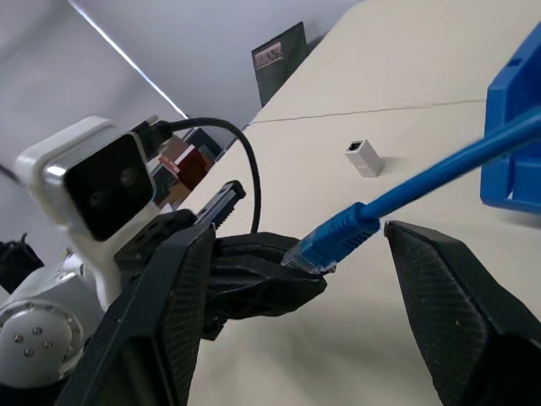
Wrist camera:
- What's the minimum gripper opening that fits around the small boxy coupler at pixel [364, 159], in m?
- 0.023 m
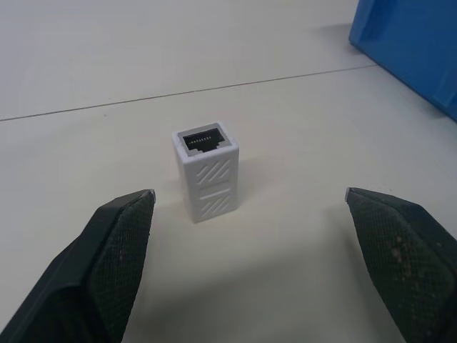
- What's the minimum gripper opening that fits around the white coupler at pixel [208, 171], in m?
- 0.020 m
